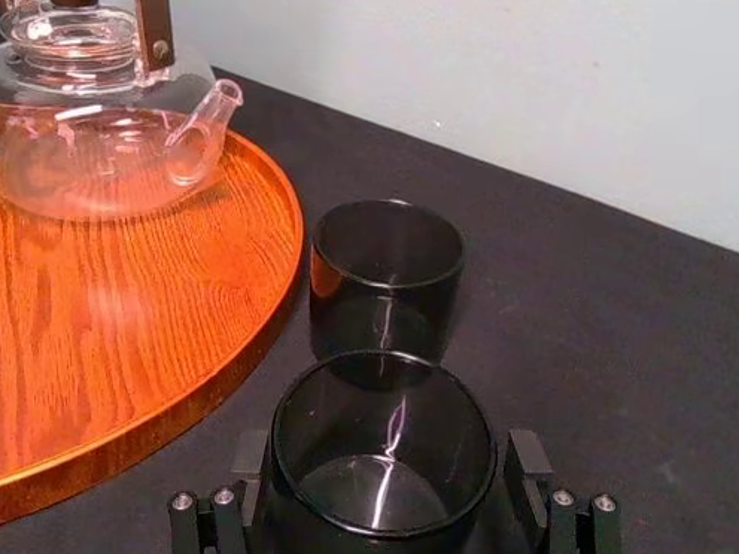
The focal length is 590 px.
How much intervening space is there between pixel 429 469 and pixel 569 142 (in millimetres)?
287

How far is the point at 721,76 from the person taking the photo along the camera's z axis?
0.341 metres

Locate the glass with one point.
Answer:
(385,420)

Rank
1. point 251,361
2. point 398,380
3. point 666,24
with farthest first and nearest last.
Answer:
point 666,24 > point 251,361 > point 398,380

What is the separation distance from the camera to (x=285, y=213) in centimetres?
35.8

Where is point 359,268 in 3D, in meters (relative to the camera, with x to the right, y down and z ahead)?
(-0.005, -0.004, 0.291)

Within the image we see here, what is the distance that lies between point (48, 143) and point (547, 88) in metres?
0.311

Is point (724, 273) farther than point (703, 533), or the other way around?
point (724, 273)

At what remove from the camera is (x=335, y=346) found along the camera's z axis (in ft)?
0.841

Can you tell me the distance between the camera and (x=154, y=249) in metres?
0.323

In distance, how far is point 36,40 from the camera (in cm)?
30.0

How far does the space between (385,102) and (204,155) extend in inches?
7.97

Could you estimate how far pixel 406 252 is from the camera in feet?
0.935

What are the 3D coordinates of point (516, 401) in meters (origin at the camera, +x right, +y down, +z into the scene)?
(0.065, 0.055, 0.260)

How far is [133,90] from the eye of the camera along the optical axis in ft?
0.991

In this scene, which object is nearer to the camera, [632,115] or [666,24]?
[666,24]

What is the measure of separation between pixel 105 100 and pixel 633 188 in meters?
0.334

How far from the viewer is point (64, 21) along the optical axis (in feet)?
1.003
